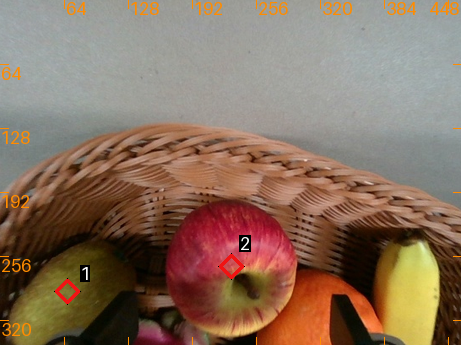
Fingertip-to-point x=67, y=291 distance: 8.4 centimeters.
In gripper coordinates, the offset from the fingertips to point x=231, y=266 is 0.1 centimeters left, 2.5 centimeters up and 0.5 centimeters back.
